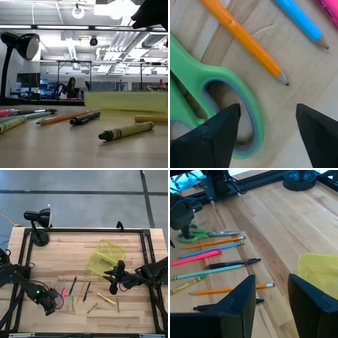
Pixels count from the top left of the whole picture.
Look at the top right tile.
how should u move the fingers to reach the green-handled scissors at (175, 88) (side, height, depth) 5.9 centimetres left, then 2.2 centimetres up, then 1.2 centimetres back
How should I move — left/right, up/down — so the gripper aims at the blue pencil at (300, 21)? 1.7 centimetres right, then 6.0 centimetres up
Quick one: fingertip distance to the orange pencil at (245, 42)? 5.1 centimetres
